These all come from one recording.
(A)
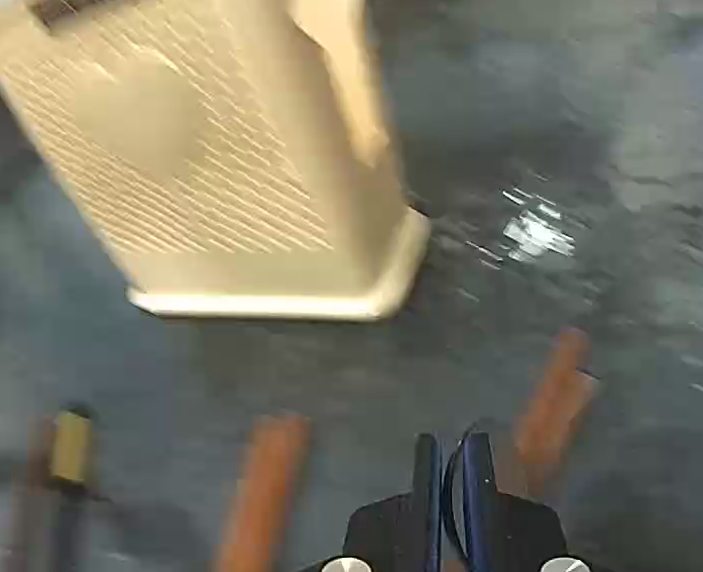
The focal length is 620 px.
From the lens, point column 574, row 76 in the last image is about 33.5 centimetres away.
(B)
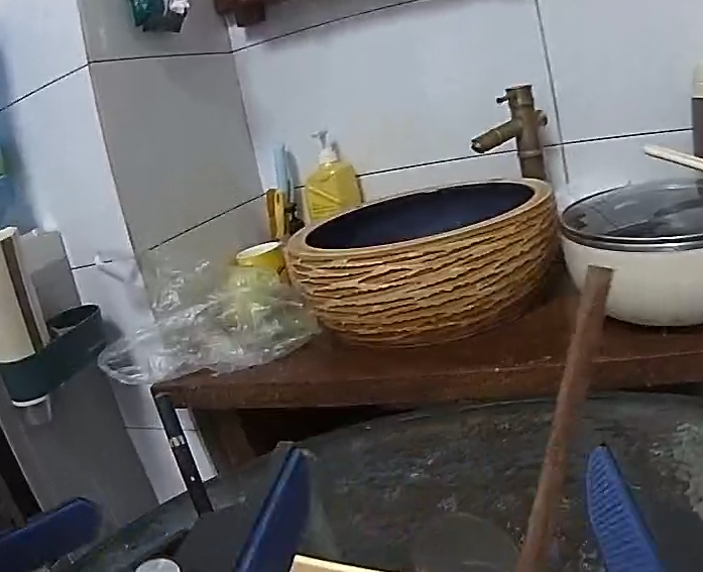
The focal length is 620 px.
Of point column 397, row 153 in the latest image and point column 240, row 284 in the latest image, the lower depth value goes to point column 240, row 284 in the latest image.
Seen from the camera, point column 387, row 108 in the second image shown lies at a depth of 110.2 centimetres.
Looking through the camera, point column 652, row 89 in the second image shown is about 91.9 centimetres away.
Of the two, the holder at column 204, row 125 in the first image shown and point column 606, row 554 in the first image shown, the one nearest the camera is point column 606, row 554 in the first image shown.
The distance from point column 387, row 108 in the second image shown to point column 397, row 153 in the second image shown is 8.5 centimetres.
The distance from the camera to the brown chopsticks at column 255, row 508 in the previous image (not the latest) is 18.4 centimetres.
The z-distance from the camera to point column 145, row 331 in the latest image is 90.5 centimetres.
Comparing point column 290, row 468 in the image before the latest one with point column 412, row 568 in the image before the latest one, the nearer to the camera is point column 412, row 568 in the image before the latest one.
